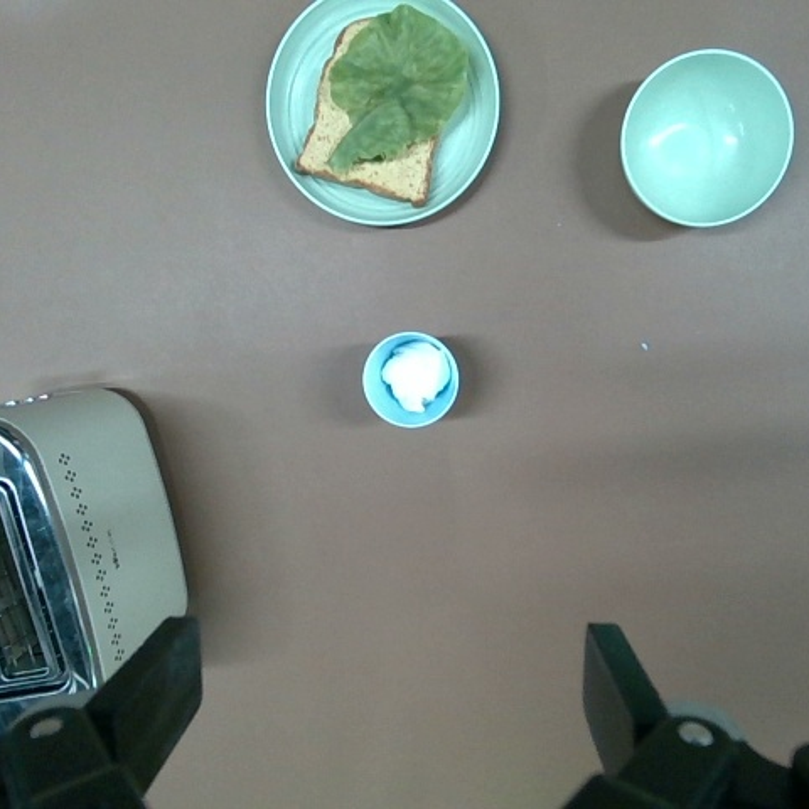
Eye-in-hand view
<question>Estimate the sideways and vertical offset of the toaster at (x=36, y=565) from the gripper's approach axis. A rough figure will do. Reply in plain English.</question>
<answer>Aligning the claw with the toaster at (x=36, y=565) in the gripper's frame takes 11 inches to the left and 3 inches down.</answer>
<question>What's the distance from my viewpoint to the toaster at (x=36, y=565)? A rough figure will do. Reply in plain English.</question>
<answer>Relative to the camera, the toaster at (x=36, y=565) sits at a depth of 18 inches.</answer>
